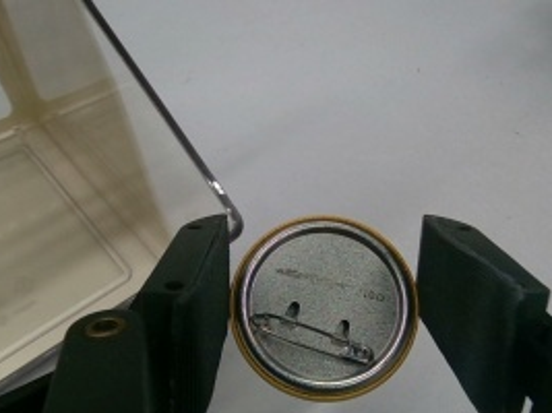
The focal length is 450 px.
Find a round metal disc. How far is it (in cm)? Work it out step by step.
Position in the image: (323, 300)
Endpoints: (324, 217), (324, 399)
Span in the image = 399 − 217 = 182 px
True span ≈ 4.2 cm
Distance from the camera = focal length × true span ÷ span in the image = 450 × 4.2 ÷ 182 = 10.4 cm
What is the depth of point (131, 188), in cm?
18.1
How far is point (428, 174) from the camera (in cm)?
23.4
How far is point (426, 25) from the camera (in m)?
0.319
